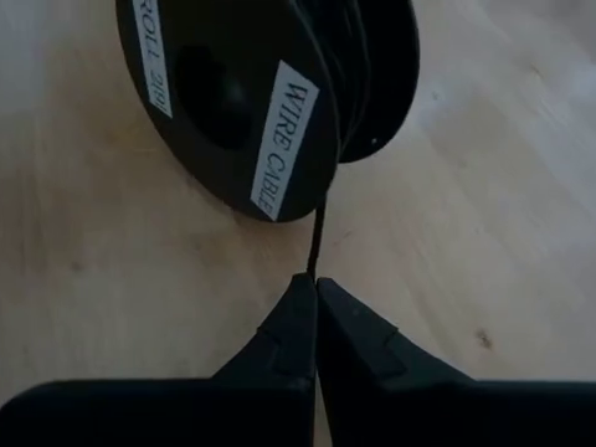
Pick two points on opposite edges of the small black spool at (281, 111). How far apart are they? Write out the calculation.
True span ≈ 7.0 cm
Edge pixels: (148, 111), (407, 111)
Span in the image = 407 - 148 = 259 px
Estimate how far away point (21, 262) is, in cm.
10.4
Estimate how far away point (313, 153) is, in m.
0.087
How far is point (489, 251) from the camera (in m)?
0.136
